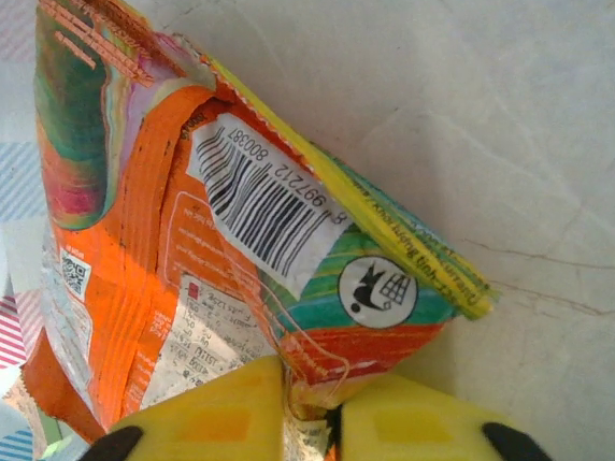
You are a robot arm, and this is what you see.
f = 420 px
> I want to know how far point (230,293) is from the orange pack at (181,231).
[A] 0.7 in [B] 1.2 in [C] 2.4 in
A
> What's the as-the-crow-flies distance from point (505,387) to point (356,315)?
1.2 in.
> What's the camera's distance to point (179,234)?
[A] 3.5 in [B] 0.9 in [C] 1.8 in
A
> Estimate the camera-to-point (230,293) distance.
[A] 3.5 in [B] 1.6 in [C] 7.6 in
A
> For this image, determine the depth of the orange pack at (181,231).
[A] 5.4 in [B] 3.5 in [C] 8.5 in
B
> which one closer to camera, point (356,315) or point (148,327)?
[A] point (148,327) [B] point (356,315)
B
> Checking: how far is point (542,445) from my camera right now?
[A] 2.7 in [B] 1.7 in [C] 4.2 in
A
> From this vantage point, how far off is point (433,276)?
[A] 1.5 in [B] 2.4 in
B
